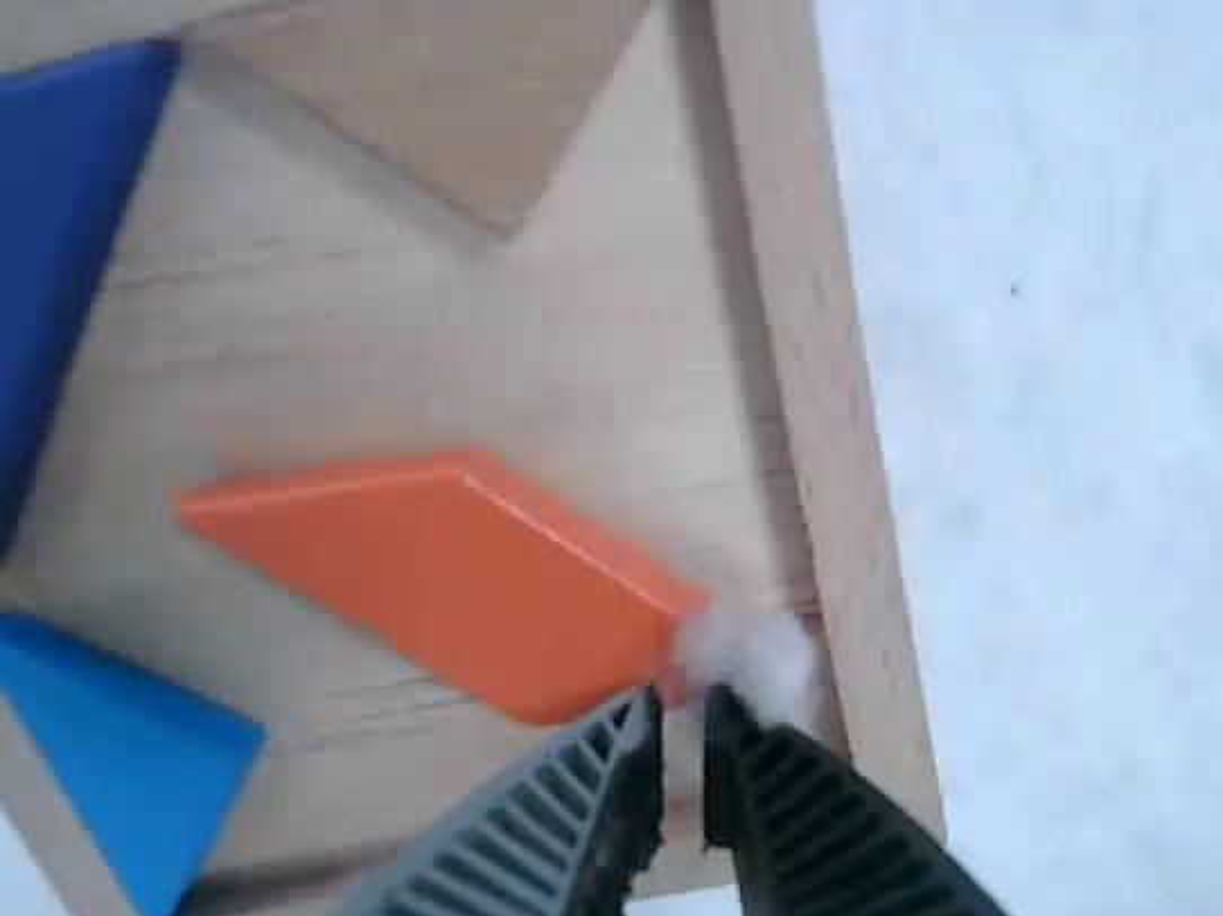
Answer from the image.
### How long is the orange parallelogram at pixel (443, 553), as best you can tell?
Roughly 48 mm.

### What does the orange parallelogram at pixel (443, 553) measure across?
Roughly 27 mm.

